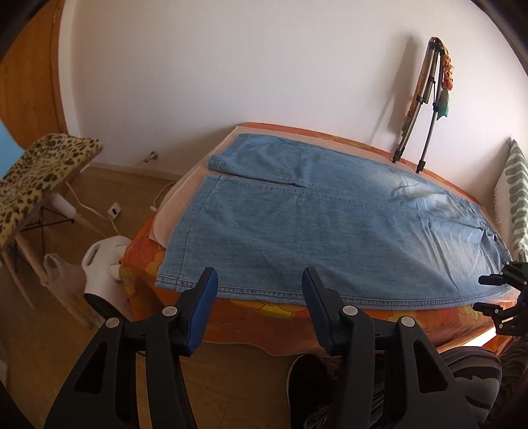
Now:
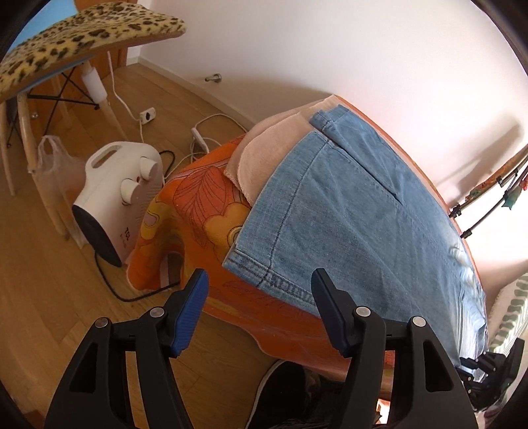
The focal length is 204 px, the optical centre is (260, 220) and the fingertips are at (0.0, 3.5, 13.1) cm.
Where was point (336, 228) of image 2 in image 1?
[220, 238]
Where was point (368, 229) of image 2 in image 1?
[258, 226]
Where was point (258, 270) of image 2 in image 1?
[171, 281]
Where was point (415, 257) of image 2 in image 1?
[327, 223]
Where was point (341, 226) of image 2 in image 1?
[222, 235]
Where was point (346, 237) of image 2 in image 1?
[227, 241]
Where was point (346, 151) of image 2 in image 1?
[238, 176]
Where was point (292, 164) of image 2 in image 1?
[190, 211]
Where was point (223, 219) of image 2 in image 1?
[153, 262]
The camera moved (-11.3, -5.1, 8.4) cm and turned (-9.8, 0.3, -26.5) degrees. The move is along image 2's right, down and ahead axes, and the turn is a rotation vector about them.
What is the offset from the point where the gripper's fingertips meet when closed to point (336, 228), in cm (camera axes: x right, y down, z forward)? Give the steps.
In image 1: (220, 238)
Lens distortion: small
Without the rotation = (220, 238) rotated by (9.8, -0.3, 26.5) degrees = (223, 184)
Shift in x = 223 - 336 = -113 px
Pixels from centre = 223 - 260 = -37 px
Depth = (focal length * move right - pixels from centre * move ahead) / shift = (204 * (-11.3) - (-37) * 8.4) / (-113) = (-2305.2 - (-310.8)) / (-113) = -1994.4 / (-113) = 17.6 cm
Right of the camera: about 7.0 cm
Down from the camera: about 0.8 cm
Offset = (right, down, depth) - fingertips = (7.0, 0.8, 17.6) - (0.0, 3.5, 13.1) = (7.0, -2.7, 4.5) cm
Would closing now pinch that exact spot? no
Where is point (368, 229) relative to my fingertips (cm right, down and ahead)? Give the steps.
In image 1: (258, 226)
Lens distortion: too large to triangulate
Depth: about 19.9 cm
Right of the camera: about 11.8 cm
Down from the camera: about 1.0 cm
Offset = (right, down, depth) - fingertips = (11.8, 1.0, 19.9) - (0.0, 3.5, 13.1) = (11.8, -2.5, 6.8) cm
Would closing now pinch that exact spot? no
